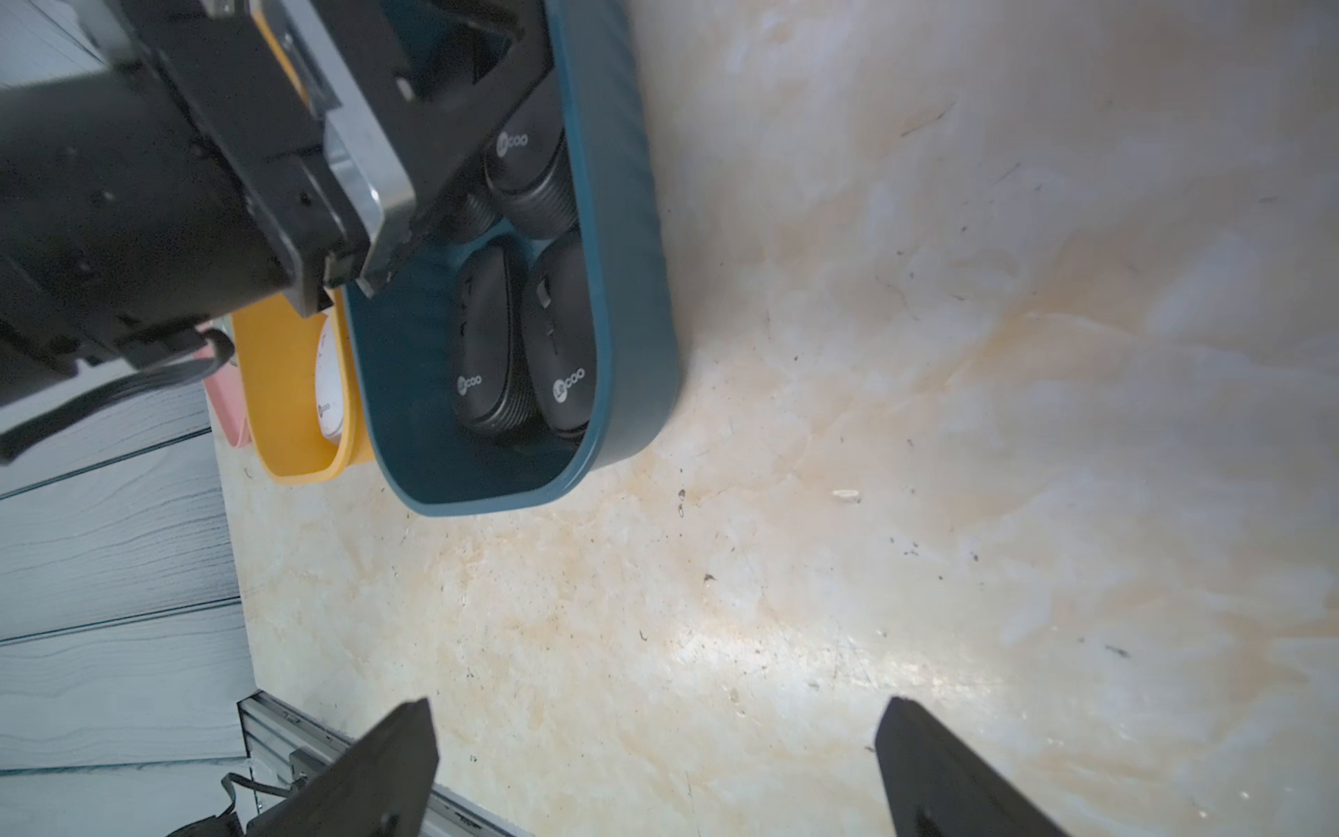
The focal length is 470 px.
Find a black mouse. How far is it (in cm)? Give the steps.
Location: (555, 300)
Edge pixels: (546, 248), (573, 440)
Span in the image = √((573 - 546)² + (440 - 248)²) = 194 px
True span ≈ 8.0 cm
Depth = focal length × true span / span in the image = 470 × 8.0 / 194 = 19.4 cm
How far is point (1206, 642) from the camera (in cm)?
12.3
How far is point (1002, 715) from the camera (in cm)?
15.0
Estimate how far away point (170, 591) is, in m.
0.61
